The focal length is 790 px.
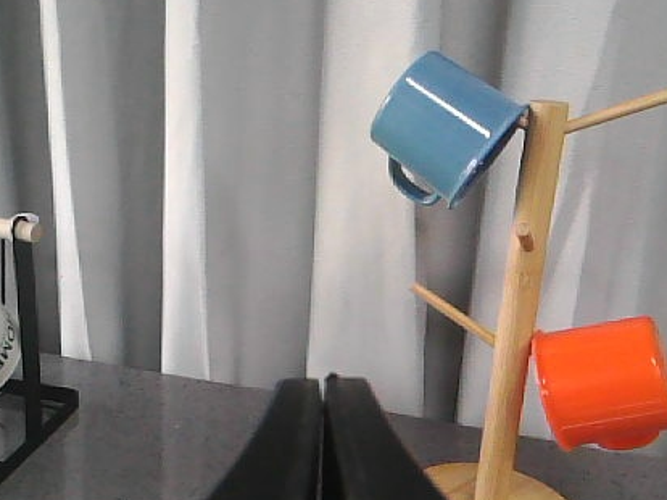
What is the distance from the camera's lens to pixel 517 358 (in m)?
0.49

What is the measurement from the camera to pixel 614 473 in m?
0.61

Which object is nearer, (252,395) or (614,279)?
(614,279)

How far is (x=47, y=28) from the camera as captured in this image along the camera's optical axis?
2.117ft

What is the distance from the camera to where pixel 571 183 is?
0.57 m

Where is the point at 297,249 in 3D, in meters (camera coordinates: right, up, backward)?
(-0.031, 0.001, -0.681)

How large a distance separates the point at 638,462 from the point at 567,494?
0.08m

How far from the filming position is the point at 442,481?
57.1 cm

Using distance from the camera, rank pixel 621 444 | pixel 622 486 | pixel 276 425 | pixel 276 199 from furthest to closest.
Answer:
pixel 276 199 → pixel 622 486 → pixel 621 444 → pixel 276 425

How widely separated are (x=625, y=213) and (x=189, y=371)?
0.40 meters

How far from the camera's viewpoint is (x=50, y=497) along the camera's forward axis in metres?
0.55

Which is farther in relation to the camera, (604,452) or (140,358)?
(140,358)

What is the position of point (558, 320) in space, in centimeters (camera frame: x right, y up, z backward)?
(17.1, -5.3, -61.0)

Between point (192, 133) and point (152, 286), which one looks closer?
point (192, 133)

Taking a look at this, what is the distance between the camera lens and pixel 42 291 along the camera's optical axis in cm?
76.3

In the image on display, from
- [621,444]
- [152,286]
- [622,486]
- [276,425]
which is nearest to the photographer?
[276,425]

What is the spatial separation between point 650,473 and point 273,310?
33.0cm

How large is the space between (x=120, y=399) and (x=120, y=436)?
0.06 meters

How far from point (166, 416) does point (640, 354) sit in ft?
1.24

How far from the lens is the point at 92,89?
26.51 inches

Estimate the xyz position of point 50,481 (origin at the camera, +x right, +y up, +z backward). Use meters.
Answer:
(-0.201, -0.164, -0.565)

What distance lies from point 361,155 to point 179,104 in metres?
0.15

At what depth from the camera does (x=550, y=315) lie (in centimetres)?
61.0
